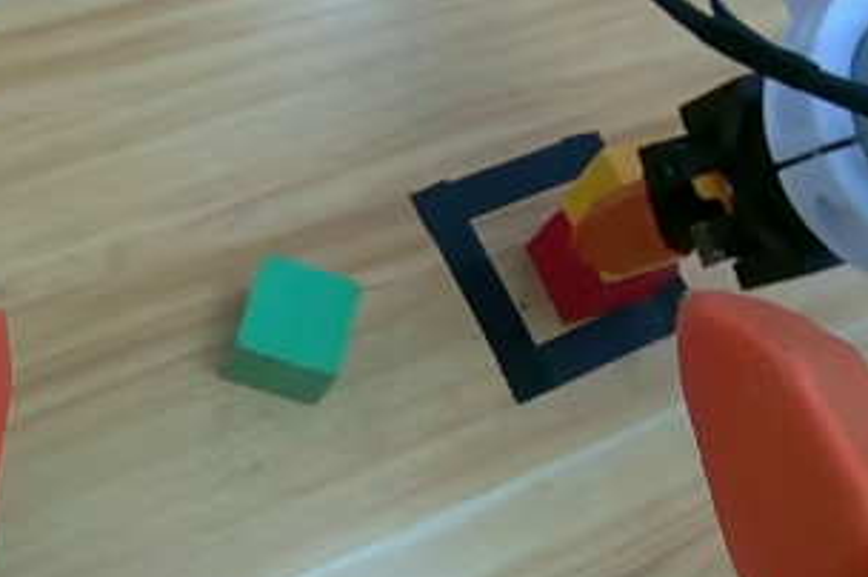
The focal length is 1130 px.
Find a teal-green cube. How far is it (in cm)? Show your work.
Pixel: (289, 355)
Opposite edges: (276, 391), (316, 269)
Size in the image = √((316 - 276)² + (391 - 269)²) = 128 px
Actual size ≈ 5.0 cm
Distance from the camera = focal length × actual size / size in the image = 1130 × 5.0 / 128 = 44.1 cm
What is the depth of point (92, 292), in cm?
45.6
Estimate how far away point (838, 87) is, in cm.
28.4
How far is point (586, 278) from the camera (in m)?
0.469
